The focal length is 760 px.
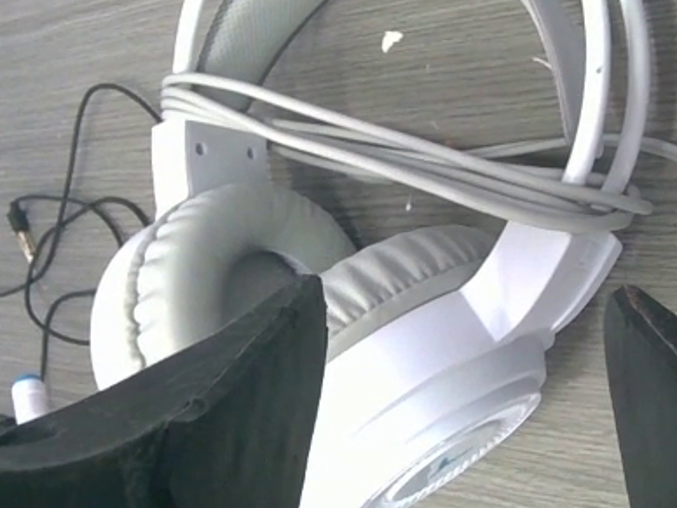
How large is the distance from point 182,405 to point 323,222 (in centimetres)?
20.3

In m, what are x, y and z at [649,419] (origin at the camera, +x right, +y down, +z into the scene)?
(0.046, 0.024, 0.106)

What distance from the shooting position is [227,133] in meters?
0.294

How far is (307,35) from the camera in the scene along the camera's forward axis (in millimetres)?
309

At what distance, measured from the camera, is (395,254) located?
0.206m

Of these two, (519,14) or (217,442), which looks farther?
(519,14)

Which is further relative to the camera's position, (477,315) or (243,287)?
(243,287)

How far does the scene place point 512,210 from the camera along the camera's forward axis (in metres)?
0.185

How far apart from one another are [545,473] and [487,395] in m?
0.086

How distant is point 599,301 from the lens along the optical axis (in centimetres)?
24.3

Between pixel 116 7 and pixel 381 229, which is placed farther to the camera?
pixel 116 7

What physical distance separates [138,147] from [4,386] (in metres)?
0.209

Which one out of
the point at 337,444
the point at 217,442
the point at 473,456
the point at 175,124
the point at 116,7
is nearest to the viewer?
the point at 217,442

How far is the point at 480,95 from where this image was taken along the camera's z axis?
0.261 m

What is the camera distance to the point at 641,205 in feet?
0.619

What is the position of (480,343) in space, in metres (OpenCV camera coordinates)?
(0.038, 0.023, 0.196)

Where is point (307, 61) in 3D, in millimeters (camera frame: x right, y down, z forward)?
(-11, -78, 311)

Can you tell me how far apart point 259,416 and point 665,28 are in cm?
17.8

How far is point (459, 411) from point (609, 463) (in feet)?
0.286

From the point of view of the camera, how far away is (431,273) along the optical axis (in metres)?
0.202

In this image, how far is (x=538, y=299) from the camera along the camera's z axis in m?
0.193

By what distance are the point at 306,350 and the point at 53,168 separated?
344 millimetres

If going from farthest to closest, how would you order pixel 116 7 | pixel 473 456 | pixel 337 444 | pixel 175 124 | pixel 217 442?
pixel 116 7
pixel 175 124
pixel 473 456
pixel 337 444
pixel 217 442
